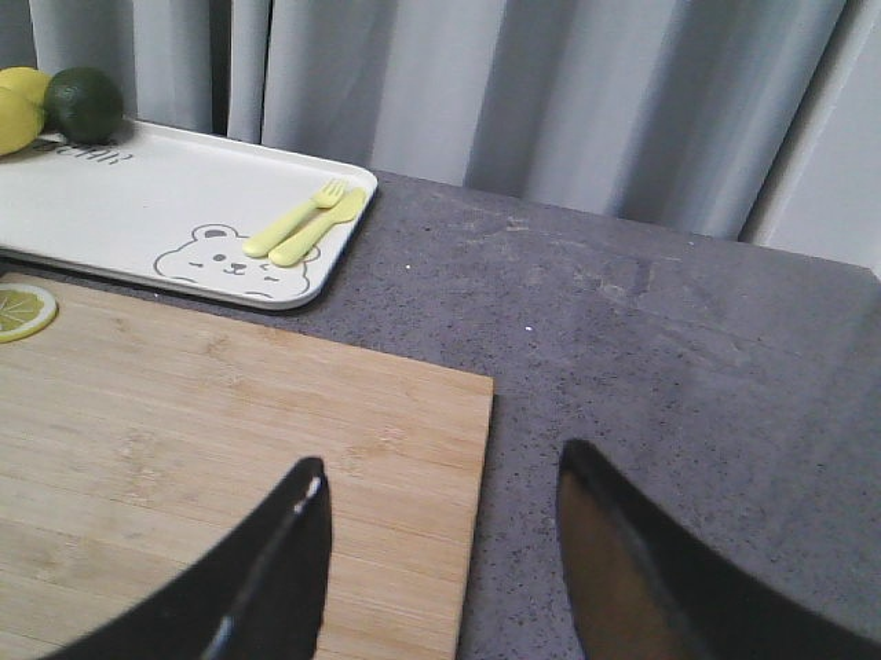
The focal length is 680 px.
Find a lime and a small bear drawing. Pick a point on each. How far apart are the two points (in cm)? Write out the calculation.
Lime: at (84, 102), depth ≈ 62.1 cm
Small bear drawing: at (212, 260), depth ≈ 52.3 cm
Gap across the image ≈ 21.1 cm
Depth gap = 62.1 − 52.3 = 9.8 cm
Distance = √(gap across the image² + depth gap²) = √(21.1² + 9.8²) = 23.3 cm
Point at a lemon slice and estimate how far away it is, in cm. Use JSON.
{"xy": [29, 308], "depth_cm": 41.6}
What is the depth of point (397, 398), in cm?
40.4
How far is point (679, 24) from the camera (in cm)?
64.3
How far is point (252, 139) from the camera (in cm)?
74.5
